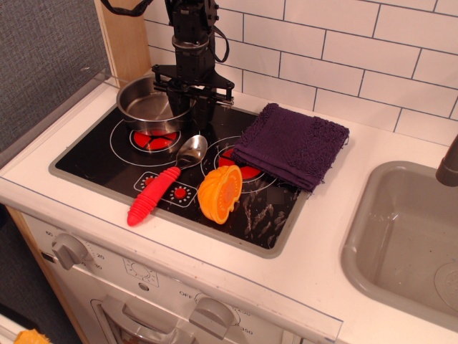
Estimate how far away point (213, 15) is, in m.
0.468
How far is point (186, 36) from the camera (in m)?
0.462
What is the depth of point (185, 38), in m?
0.463
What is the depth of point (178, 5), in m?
0.455
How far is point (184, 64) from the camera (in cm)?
48.4
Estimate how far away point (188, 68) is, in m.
0.485
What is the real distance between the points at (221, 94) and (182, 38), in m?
0.079
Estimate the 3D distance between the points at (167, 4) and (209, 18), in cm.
4.5
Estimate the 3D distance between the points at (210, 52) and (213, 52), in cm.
0.8
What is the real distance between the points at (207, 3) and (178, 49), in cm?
5.6
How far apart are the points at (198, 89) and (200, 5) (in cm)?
9.7
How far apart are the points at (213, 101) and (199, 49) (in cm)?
6.6
